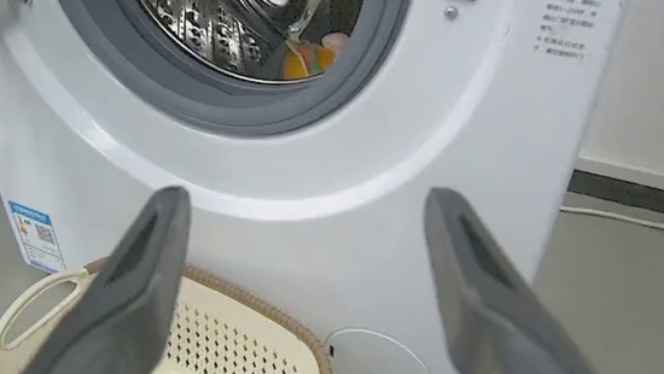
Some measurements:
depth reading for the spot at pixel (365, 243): 21 in.
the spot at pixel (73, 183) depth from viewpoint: 25 in.
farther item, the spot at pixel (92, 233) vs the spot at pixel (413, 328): The spot at pixel (92, 233).
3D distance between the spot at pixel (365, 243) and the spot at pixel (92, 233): 14 in.
